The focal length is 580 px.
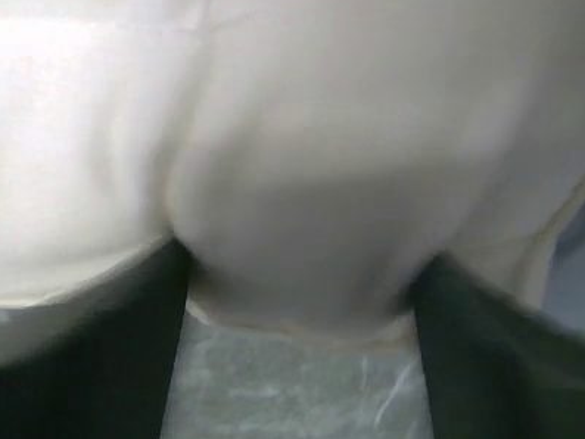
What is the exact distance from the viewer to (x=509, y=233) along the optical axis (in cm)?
15.9

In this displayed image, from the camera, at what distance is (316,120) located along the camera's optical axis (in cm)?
13.6

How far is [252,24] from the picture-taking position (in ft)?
0.44

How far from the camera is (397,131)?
0.443 feet

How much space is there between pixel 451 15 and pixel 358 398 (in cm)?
16.6

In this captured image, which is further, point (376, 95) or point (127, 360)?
point (376, 95)

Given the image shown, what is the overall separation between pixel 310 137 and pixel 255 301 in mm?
47

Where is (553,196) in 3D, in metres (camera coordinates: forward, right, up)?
(0.157, 0.073, 0.006)

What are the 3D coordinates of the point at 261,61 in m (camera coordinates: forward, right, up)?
(0.135, -0.007, 0.038)

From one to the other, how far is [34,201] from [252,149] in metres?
0.07

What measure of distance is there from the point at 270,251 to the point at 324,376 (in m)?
0.11

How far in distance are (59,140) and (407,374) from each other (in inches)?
6.18

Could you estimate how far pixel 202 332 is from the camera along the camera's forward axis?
0.775 ft

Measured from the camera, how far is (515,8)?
12.7 cm

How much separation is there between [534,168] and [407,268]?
4.3 cm

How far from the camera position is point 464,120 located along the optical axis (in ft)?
0.44

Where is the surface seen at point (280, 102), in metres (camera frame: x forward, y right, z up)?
(0.136, -0.003, 0.028)

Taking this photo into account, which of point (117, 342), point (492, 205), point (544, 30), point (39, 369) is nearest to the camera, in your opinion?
point (39, 369)

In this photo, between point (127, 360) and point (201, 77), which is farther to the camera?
point (201, 77)

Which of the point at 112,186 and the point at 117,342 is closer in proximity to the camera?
the point at 117,342

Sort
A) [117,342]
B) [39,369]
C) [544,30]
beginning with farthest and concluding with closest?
[544,30] > [117,342] > [39,369]

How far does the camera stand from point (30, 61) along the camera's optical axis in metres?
0.15

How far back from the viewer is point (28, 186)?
0.557 feet
